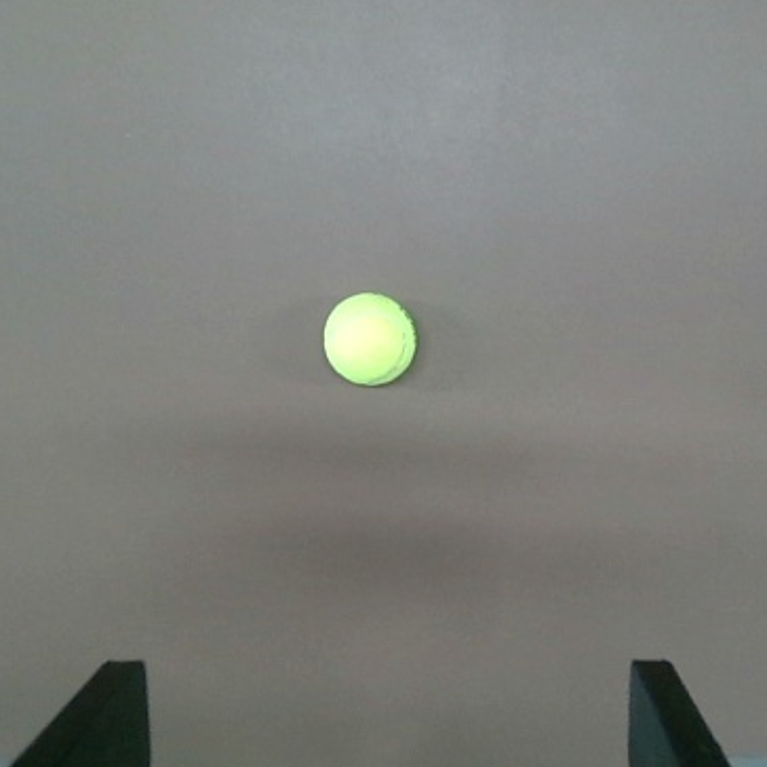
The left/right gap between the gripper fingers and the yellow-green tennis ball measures 42 mm left.
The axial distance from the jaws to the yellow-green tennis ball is 404 mm.
